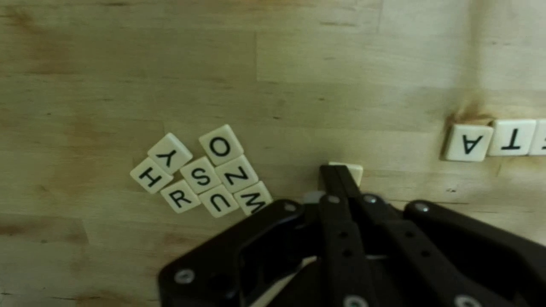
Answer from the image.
How far into the scene is the spot at pixel (398, 87), counting from the camera?
[1] 29.7 centimetres
[2] 15.1 centimetres
[3] 3.9 centimetres
[4] 7.7 centimetres
[2] 15.1 centimetres
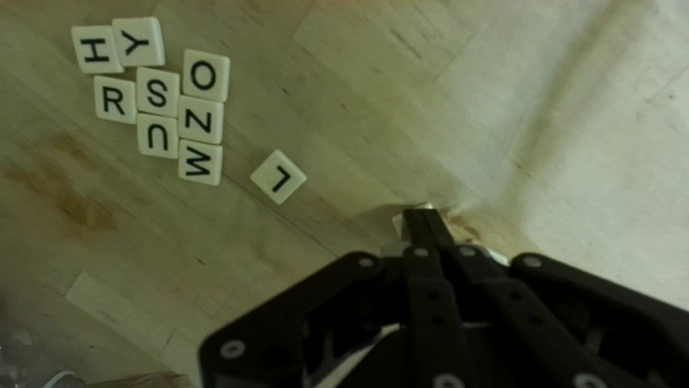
How far into the scene is the spot at pixel (468, 113), counting from the camera?
[1] 9.1 centimetres
[2] 16.2 centimetres
[2] 16.2 centimetres
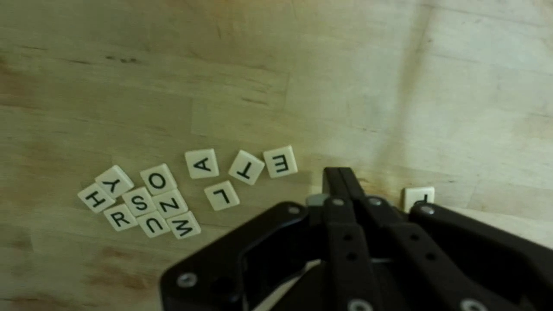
How far into the scene is the spot at pixel (42, 274), counting from the camera?
[1] 12.7 centimetres
[2] 24.9 centimetres
[2] 24.9 centimetres
